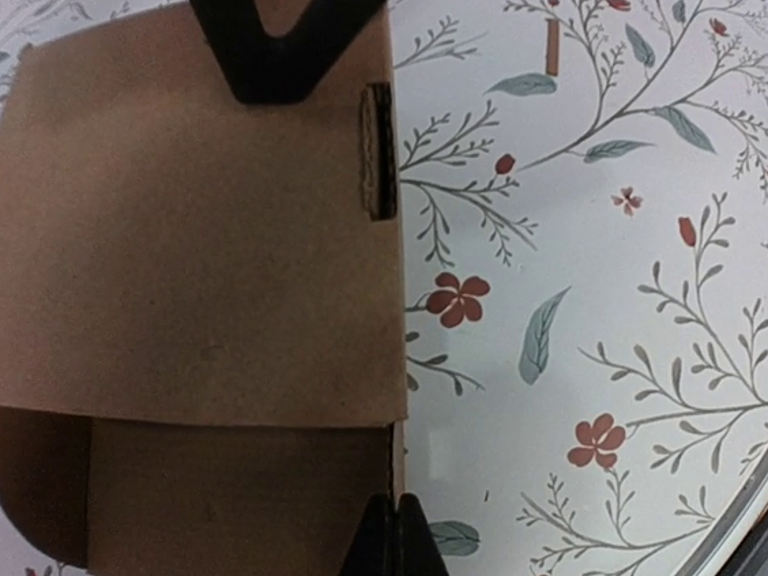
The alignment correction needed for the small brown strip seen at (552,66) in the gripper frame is 60 mm to the right and 93 mm up.
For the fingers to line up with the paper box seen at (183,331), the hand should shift 39 mm to the left.
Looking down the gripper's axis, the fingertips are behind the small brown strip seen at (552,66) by 115 mm.
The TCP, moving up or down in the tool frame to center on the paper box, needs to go 45 mm up.
